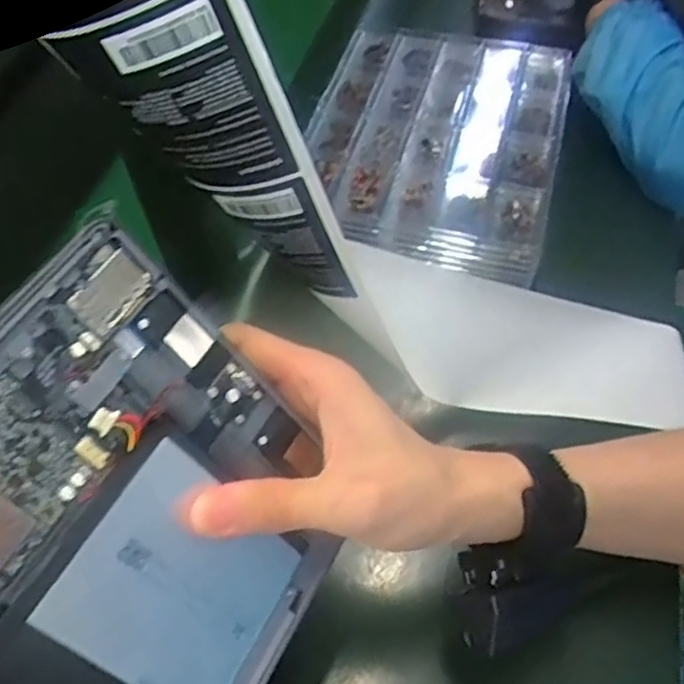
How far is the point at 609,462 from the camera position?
34.8 centimetres

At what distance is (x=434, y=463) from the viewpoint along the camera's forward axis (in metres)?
0.28

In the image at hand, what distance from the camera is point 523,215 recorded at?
509 millimetres

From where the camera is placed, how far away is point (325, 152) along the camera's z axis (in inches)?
21.93

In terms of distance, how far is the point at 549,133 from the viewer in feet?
1.82

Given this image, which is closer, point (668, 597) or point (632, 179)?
point (668, 597)

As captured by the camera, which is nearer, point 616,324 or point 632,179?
point 616,324

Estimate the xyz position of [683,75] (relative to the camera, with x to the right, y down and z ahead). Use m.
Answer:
(0.263, -0.205, 0.516)

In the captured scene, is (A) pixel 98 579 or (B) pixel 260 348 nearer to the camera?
(A) pixel 98 579

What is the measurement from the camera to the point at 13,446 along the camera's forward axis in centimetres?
20.9

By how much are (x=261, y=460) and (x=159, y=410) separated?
49mm

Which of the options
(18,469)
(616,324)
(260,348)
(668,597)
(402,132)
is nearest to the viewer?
(18,469)

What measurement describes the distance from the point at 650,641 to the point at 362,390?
0.860 feet

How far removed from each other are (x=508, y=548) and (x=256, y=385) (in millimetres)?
148

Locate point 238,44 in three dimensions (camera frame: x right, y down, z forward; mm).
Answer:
(-39, -111, 251)

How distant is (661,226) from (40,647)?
1.786 feet

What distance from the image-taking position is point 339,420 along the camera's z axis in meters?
0.28

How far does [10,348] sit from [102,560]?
77 millimetres

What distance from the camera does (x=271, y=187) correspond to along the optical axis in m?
0.29

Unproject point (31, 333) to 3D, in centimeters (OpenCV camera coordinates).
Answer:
(-9.9, -0.3, 21.3)

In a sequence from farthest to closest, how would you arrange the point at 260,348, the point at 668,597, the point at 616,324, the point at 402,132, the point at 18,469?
the point at 402,132 > the point at 616,324 > the point at 668,597 > the point at 260,348 > the point at 18,469

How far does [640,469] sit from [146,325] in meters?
0.26

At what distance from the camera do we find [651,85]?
1.754ft
